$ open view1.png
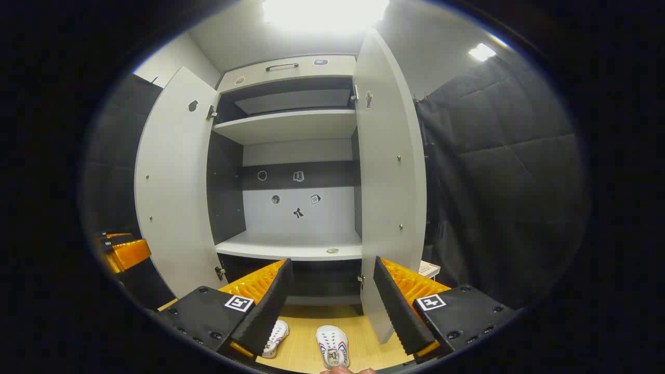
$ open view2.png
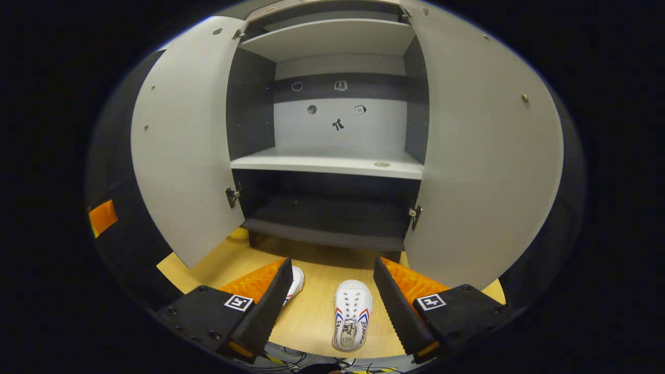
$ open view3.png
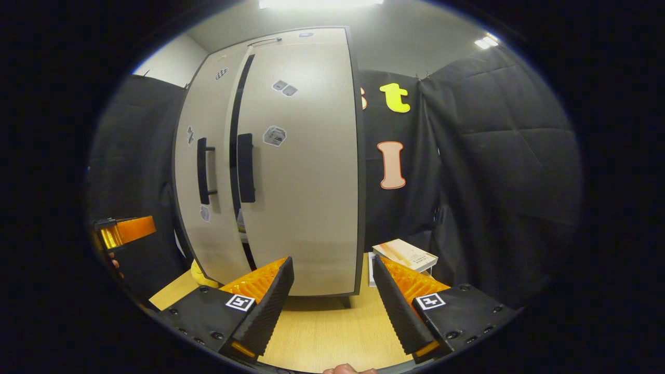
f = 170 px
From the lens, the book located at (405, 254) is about 0.590 metres away.
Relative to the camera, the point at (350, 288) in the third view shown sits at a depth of 0.360 metres.
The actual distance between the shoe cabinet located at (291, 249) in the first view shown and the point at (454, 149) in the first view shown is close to 0.987 metres.
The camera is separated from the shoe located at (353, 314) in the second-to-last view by 0.237 metres.
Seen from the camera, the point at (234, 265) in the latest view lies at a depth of 0.280 metres.
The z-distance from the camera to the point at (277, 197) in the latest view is 0.284 metres.
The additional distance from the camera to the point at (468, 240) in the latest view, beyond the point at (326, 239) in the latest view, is 0.308 metres.
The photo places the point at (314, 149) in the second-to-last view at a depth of 0.555 metres.
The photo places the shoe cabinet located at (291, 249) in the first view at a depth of 0.444 metres.
